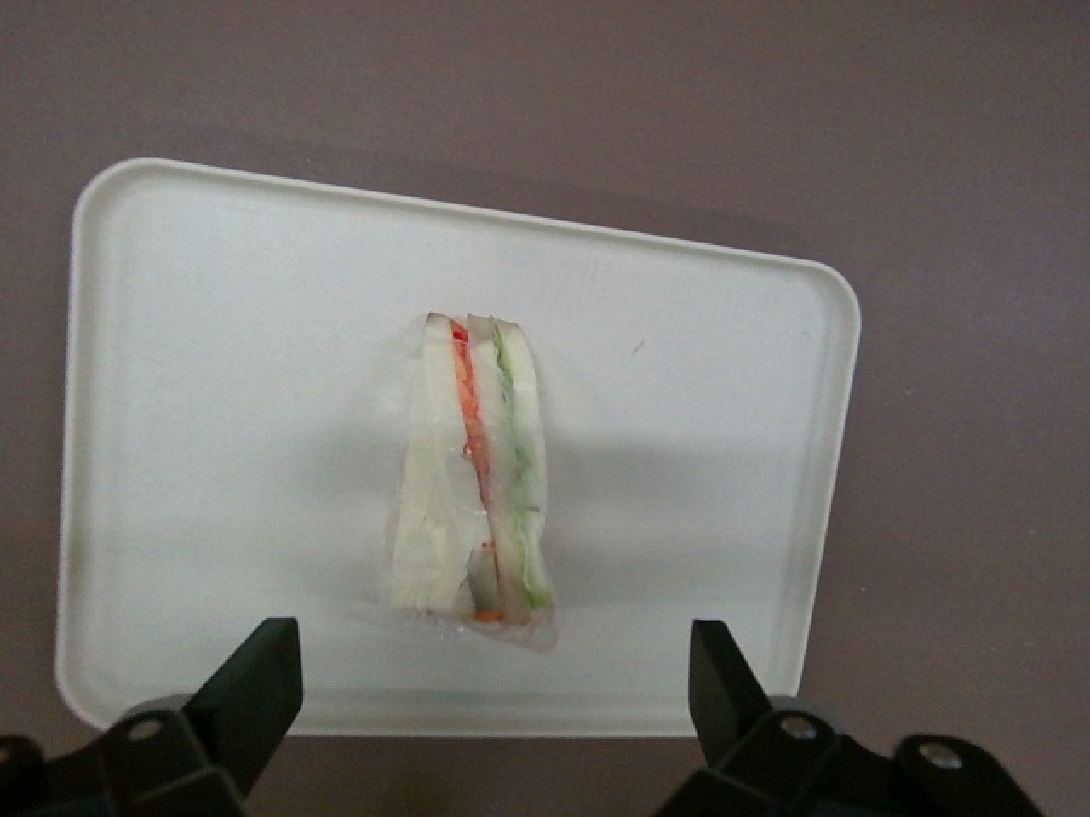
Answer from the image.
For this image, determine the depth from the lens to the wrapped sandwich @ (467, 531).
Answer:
about 309 mm
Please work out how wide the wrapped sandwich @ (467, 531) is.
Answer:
about 68 mm
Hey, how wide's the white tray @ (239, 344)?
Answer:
about 260 mm
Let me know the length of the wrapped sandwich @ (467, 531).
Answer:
about 146 mm
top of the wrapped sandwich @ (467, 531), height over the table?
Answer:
about 18 mm
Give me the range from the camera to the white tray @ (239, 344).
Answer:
about 296 mm
